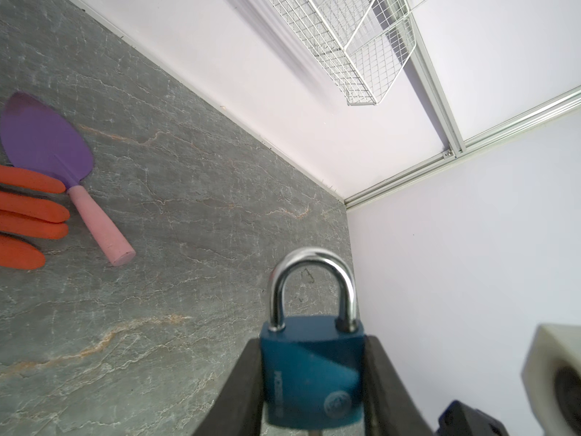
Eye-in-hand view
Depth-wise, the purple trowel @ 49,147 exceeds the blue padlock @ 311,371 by 23.1 centimetres.
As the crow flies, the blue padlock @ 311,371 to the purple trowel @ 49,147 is 39.2 centimetres.
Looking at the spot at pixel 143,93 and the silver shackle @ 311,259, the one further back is the spot at pixel 143,93.
